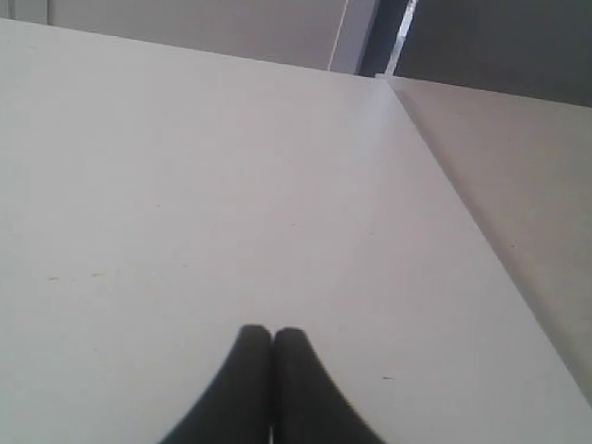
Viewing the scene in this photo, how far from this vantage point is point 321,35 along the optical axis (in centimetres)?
92.1

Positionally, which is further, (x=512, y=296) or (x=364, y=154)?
(x=364, y=154)

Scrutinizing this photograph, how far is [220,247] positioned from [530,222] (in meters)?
0.30

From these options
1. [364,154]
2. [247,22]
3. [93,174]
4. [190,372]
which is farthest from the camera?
[247,22]

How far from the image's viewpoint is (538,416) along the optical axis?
0.35 m

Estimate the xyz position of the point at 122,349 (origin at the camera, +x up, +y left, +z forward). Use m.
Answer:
(-0.073, 0.099, 0.328)

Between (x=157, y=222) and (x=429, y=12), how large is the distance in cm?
63.3

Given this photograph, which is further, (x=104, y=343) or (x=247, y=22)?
(x=247, y=22)

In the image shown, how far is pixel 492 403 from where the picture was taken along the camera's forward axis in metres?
0.35

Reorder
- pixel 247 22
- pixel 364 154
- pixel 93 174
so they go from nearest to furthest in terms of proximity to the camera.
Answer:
pixel 93 174 → pixel 364 154 → pixel 247 22

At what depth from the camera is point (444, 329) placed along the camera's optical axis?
0.40 metres

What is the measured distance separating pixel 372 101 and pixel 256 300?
1.296 ft

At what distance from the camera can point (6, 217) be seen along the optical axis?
15.68 inches

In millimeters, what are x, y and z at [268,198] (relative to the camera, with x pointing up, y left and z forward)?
(20, 23, 484)

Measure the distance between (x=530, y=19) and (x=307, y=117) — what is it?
465mm

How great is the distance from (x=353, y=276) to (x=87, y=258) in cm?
18.7

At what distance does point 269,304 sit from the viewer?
1.252ft

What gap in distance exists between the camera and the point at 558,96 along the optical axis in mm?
951

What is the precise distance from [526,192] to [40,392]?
19.00 inches

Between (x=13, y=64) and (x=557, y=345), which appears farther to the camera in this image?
(x=13, y=64)

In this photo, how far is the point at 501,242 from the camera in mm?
504

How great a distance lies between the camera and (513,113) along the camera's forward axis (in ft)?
2.53

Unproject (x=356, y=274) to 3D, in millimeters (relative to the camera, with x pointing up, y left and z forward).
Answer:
(-39, -44, 426)
